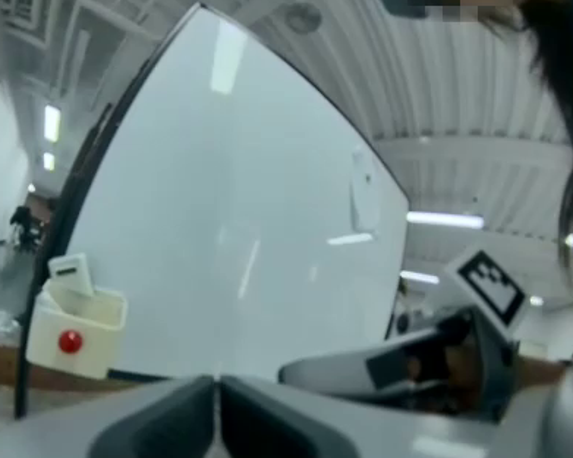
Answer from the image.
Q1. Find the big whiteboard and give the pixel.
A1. column 230, row 213

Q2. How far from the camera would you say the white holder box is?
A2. Roughly 0.158 m

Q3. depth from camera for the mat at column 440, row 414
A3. Not found

